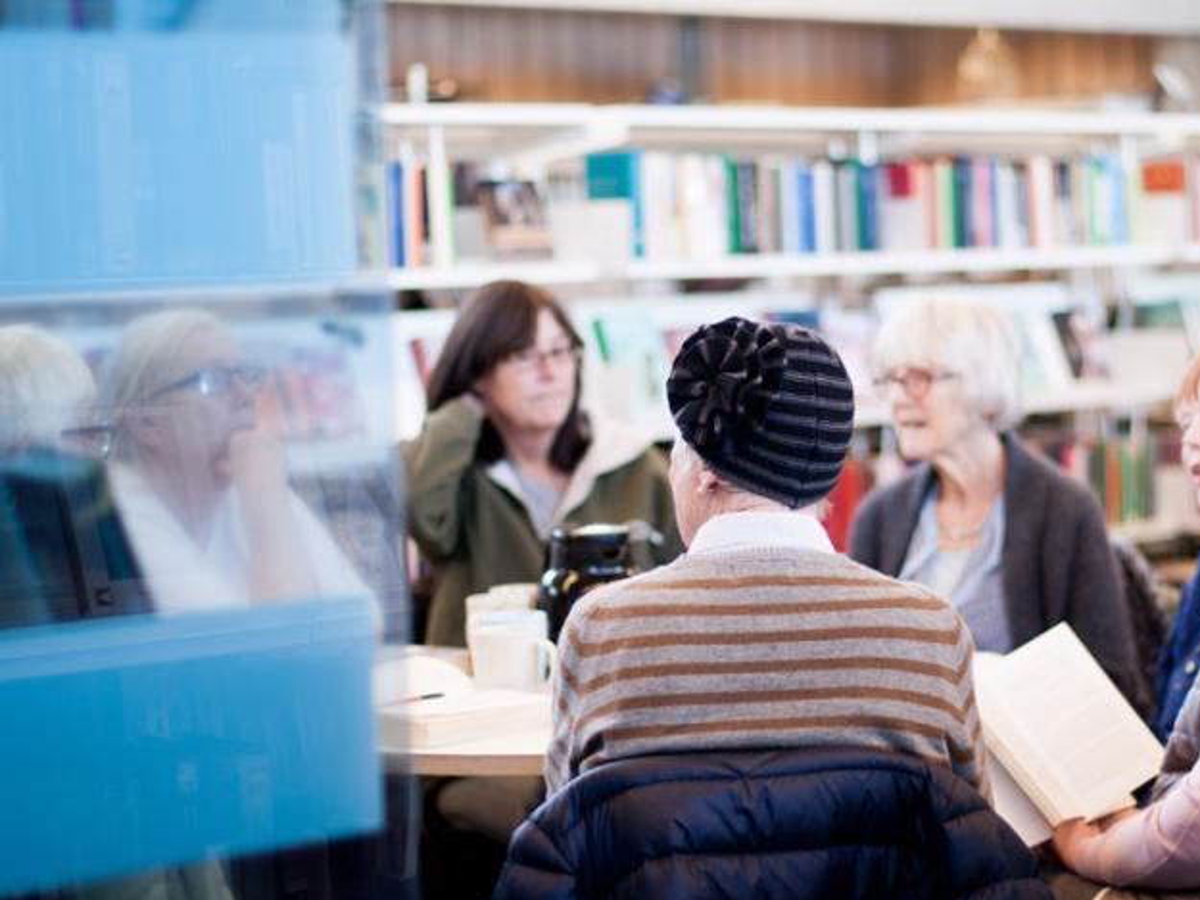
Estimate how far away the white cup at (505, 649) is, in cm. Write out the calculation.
Edges: (468, 649), (555, 649)
True size: about 13.4 cm
Size in the image = 555 - 468 = 87 px
Focal length: about 2000 px
Distance = focal length * true size / size in the image = 2000 * 13.4 / 87 = 308.0 cm
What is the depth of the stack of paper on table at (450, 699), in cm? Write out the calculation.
Edges: (376, 710), (549, 696)
True size: about 24.9 cm
Size in the image = sqrt((549 - 376)^2 + (710 - 696)^2) = 174 px
Distance = focal length * true size / size in the image = 2000 * 24.9 / 174 = 286.2 cm
